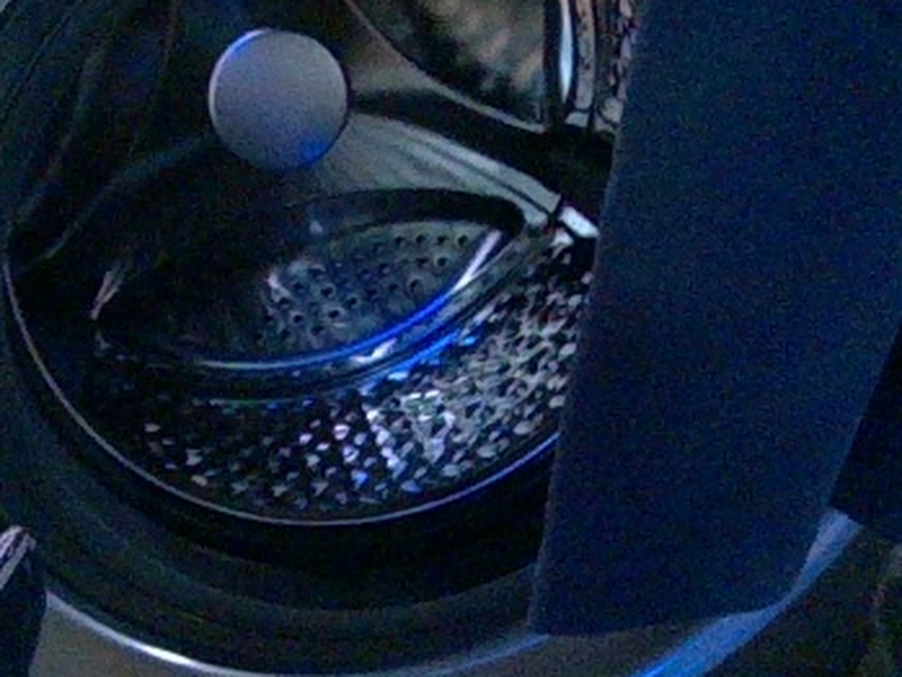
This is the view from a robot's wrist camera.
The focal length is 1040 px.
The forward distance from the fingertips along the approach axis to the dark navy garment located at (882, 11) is 15.8 centimetres.
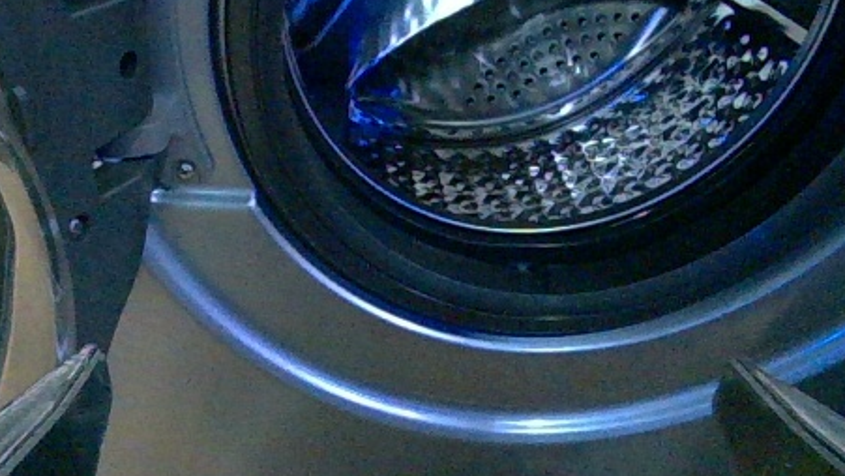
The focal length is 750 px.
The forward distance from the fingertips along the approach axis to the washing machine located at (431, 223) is 36.3 centimetres.
